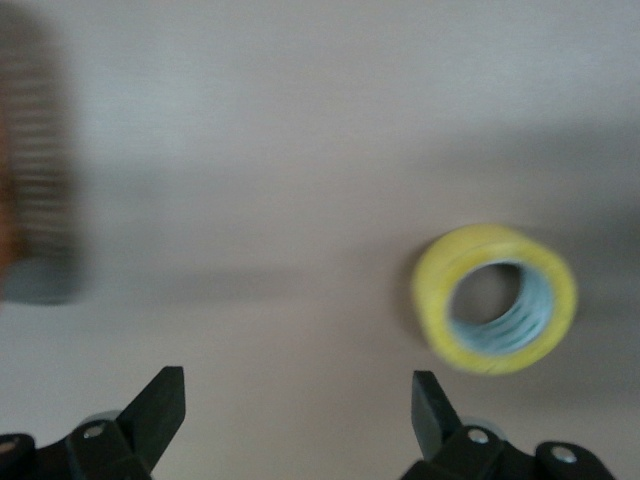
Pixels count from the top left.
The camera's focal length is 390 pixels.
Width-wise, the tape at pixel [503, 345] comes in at 12.1 cm.
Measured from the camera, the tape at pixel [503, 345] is 31.1 cm away.
